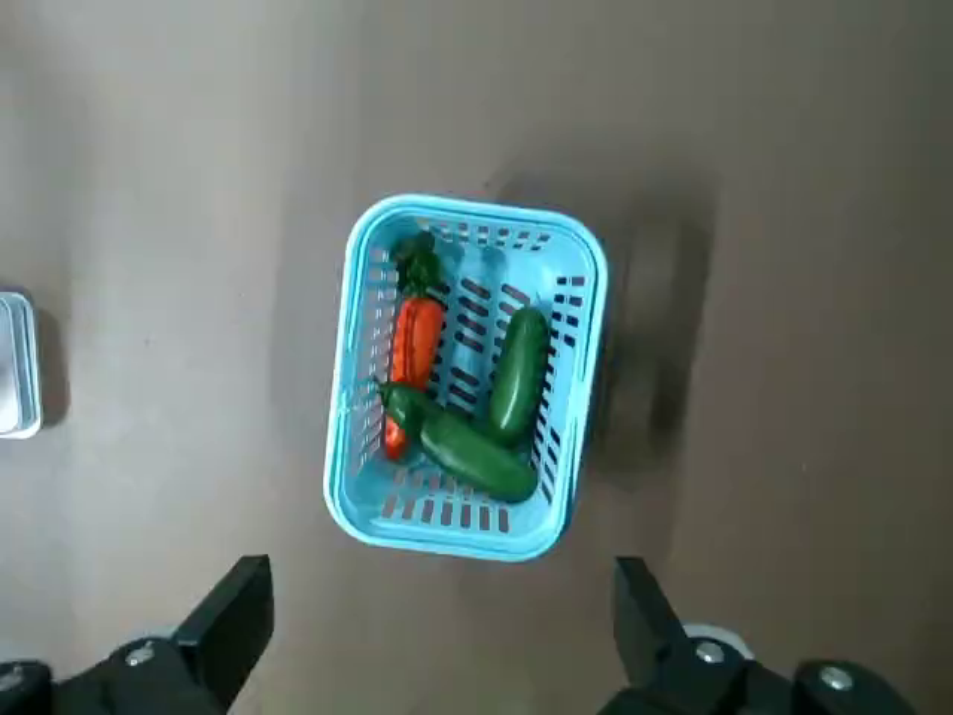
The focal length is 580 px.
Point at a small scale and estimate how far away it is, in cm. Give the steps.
Position in the image: (21, 408)
Edges: (20, 294), (20, 438)
Size in pixels = 438 - 294 = 144 px
Physical size ≈ 14.5 cm
Distance from the camera = focal length · physical size / size in pixels = 580 · 14.5 / 144 = 58.4 cm
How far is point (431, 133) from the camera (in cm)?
56.5
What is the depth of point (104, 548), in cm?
62.2
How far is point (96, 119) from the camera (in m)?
0.562
